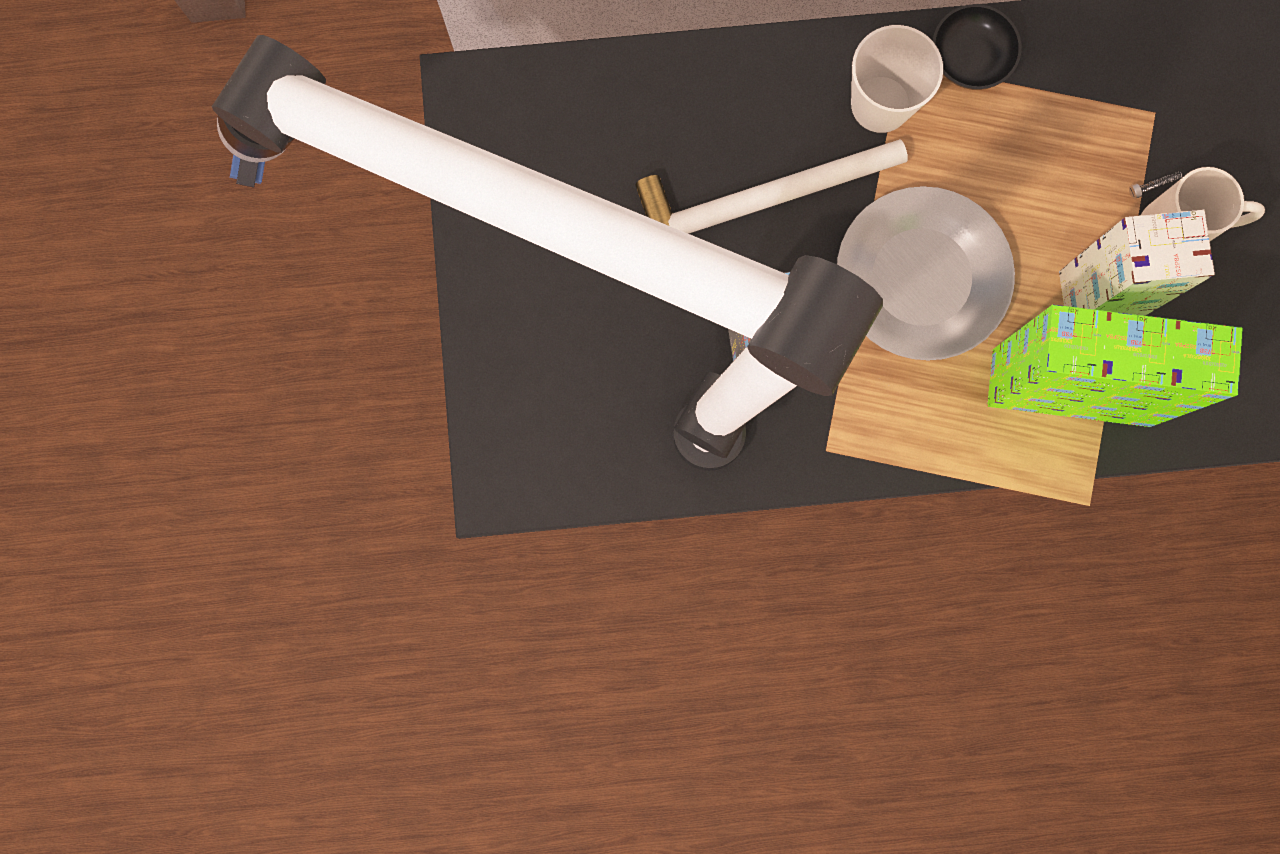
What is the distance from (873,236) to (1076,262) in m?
0.205

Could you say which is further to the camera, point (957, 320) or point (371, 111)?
point (957, 320)

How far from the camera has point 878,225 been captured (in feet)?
4.695

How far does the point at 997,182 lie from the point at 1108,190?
117 millimetres

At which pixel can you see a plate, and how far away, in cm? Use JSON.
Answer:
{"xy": [931, 271], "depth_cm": 143.3}

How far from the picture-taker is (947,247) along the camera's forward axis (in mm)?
1436

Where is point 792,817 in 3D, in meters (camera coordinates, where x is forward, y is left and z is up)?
(2.255, -0.250, -0.641)

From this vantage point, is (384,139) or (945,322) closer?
(384,139)

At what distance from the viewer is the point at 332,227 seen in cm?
238.9

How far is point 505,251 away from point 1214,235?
71.2cm

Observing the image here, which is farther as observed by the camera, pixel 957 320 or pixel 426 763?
pixel 426 763

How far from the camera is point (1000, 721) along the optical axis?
89.56 inches

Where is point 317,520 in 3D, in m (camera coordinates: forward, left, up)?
(2.321, 0.545, -0.158)

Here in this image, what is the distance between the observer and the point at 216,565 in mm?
2311

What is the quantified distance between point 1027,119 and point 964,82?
0.078 m

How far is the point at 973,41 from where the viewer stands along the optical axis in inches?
57.73

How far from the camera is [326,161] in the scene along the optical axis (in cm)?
240.5

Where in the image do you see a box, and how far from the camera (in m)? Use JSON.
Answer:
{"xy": [1140, 264], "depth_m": 1.232}

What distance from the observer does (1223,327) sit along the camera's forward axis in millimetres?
1213
